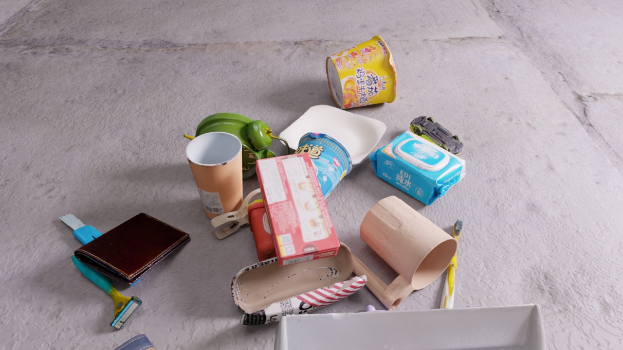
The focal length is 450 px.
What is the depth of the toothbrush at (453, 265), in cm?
60.4
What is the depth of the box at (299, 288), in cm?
55.9
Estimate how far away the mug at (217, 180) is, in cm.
66.1
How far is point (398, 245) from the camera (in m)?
0.556
